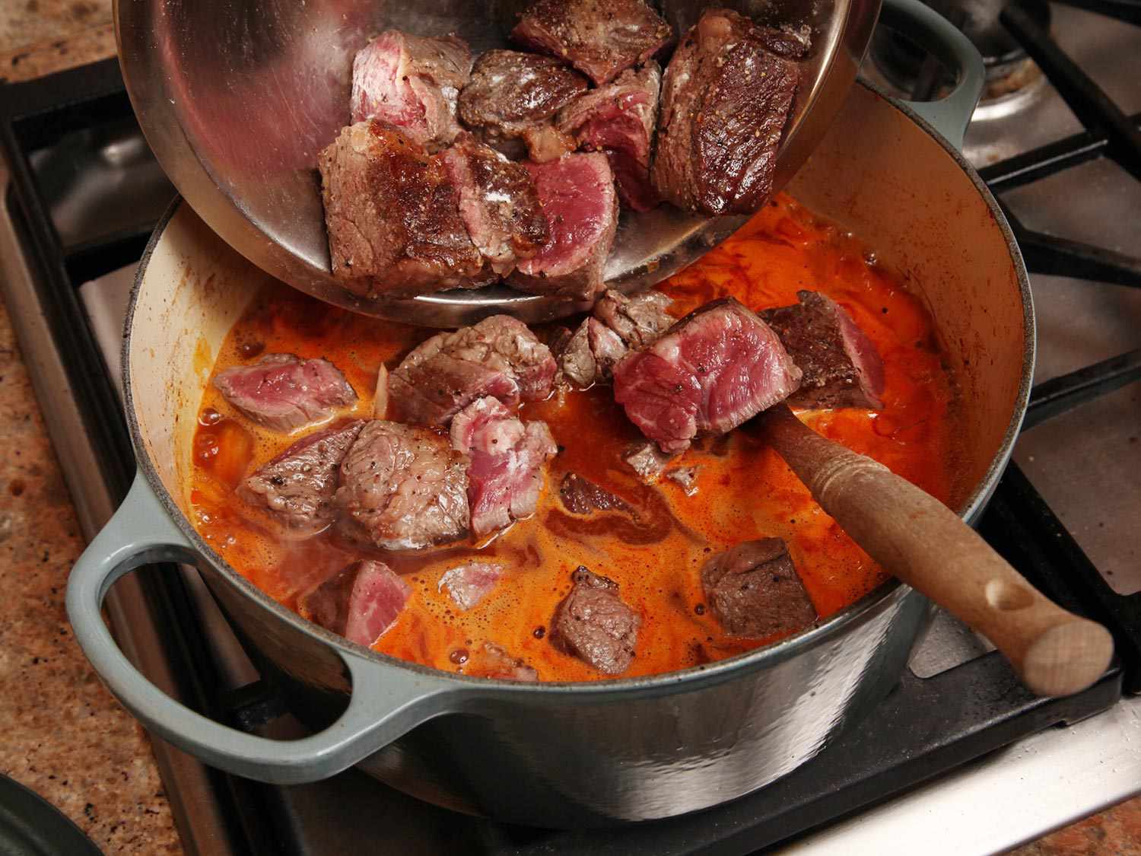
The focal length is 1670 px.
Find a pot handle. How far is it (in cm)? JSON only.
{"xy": [201, 734], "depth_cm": 45.0}
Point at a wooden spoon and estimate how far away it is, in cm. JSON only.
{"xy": [942, 558], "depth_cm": 44.4}
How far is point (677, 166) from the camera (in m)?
0.597
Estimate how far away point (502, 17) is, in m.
0.630
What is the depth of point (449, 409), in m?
0.596
